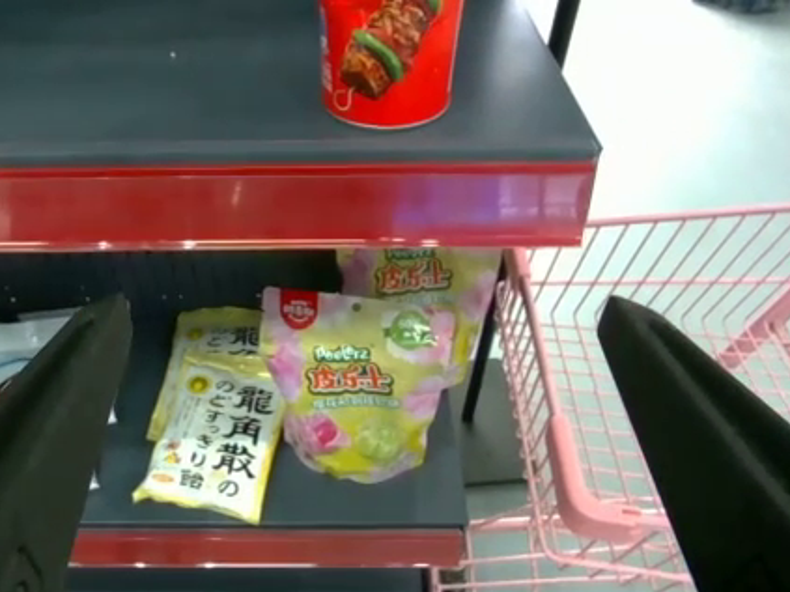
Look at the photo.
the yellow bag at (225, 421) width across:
11.8 centimeters.
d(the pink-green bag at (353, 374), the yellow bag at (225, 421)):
18.2 centimeters.
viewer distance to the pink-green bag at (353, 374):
56.0 centimeters.
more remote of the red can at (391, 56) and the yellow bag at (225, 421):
The yellow bag.
